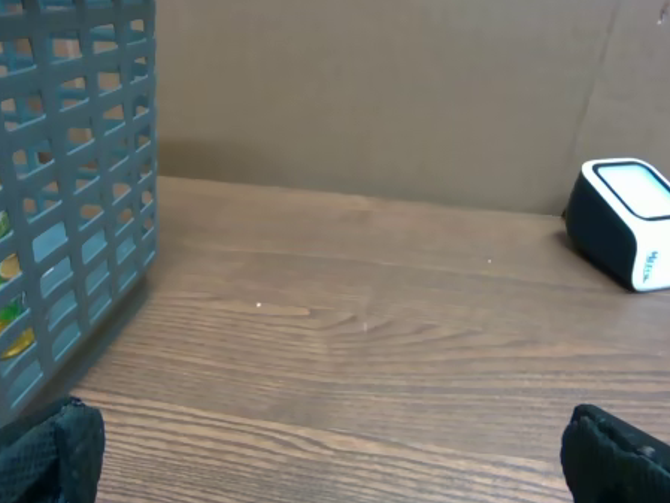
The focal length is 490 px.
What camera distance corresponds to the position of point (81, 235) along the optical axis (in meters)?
0.275

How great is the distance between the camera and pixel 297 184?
65.7cm

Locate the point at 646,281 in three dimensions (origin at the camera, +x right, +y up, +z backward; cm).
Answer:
(28.9, -2.8, -44.9)

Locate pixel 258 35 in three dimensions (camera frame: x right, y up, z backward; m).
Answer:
(-0.090, 0.256, -0.573)

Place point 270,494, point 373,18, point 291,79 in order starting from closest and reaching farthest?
1. point 270,494
2. point 373,18
3. point 291,79

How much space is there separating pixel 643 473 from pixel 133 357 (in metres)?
0.338

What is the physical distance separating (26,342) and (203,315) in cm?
14.9

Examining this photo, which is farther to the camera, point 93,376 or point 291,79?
point 291,79

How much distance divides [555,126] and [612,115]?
0.059 metres

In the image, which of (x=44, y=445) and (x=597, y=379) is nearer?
(x=44, y=445)

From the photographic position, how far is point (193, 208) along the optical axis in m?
0.577

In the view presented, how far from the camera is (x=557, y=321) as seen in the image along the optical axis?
0.410 meters

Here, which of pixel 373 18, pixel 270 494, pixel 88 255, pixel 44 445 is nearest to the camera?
pixel 44 445

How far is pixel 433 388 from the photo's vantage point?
0.335m

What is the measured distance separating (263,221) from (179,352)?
0.228m

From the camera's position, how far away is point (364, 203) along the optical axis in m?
0.607

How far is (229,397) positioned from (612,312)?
33.3cm

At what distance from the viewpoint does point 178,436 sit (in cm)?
29.0

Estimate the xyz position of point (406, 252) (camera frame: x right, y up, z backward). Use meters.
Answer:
(0.074, -0.002, -0.503)

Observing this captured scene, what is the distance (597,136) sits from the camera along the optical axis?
0.556 m

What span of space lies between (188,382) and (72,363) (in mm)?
87

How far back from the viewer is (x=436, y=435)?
0.301 meters

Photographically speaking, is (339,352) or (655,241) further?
(655,241)
